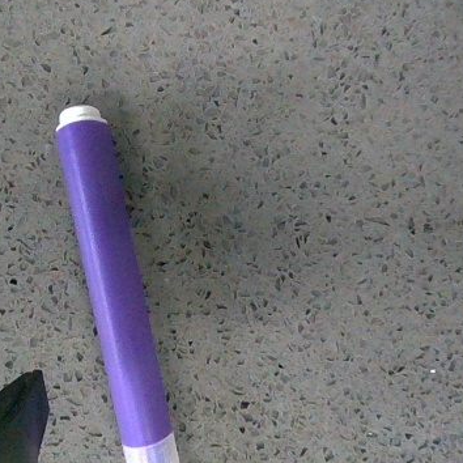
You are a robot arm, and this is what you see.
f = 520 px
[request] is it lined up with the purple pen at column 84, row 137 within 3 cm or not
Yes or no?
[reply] no
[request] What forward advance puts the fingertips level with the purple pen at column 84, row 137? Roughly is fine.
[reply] Along where the gripper points, the separation between its tips and the purple pen at column 84, row 137 is 7 cm.
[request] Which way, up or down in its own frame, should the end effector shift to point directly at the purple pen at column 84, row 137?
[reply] In the tool frame, pointing straight at the purple pen at column 84, row 137 requires the gripper to move up.
